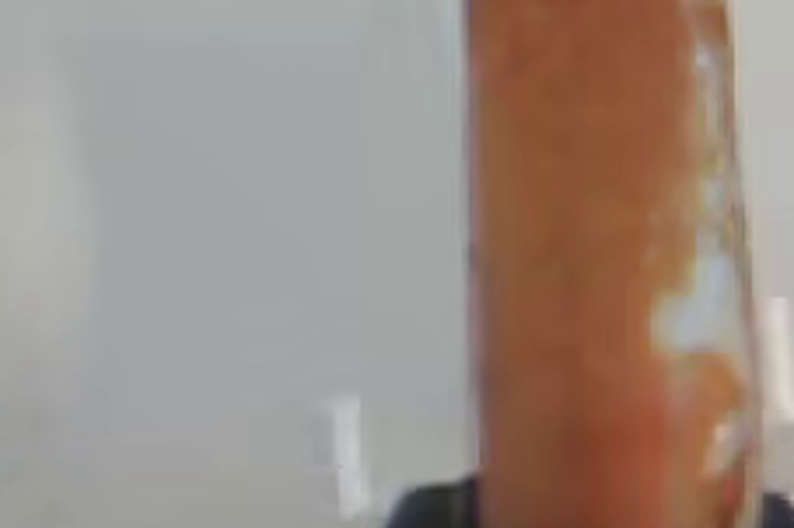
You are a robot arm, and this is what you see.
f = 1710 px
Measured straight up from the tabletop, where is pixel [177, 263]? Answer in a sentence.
Measured up from the tabletop, pixel [177, 263] is at 0 millimeters.

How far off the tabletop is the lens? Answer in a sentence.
The camera is 301 millimeters above the tabletop.

